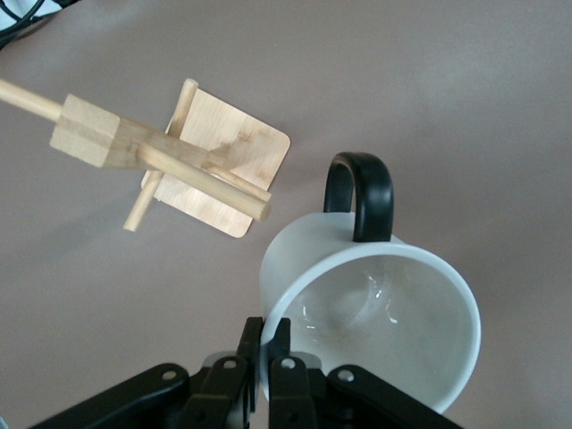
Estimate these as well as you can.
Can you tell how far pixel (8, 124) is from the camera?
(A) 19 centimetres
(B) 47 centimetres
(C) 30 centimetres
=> (B)
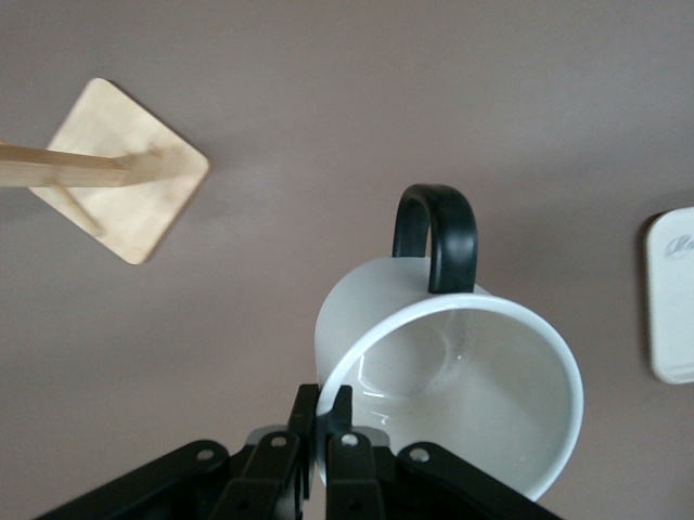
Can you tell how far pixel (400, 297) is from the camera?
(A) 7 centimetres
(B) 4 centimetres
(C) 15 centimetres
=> (C)
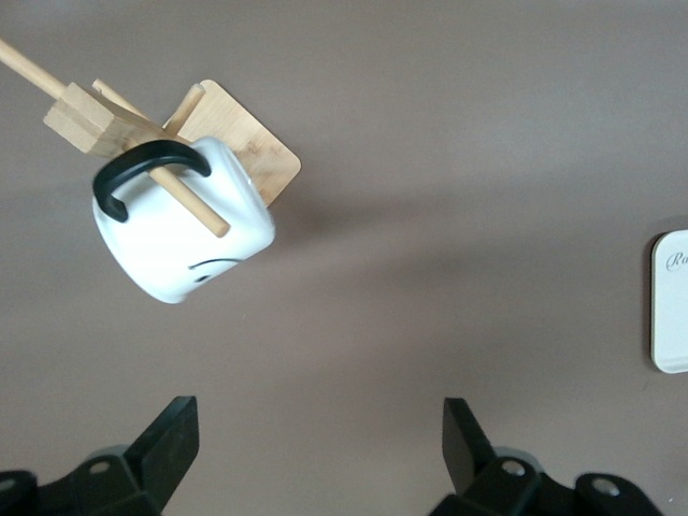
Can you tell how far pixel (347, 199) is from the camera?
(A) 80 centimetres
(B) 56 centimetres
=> (B)
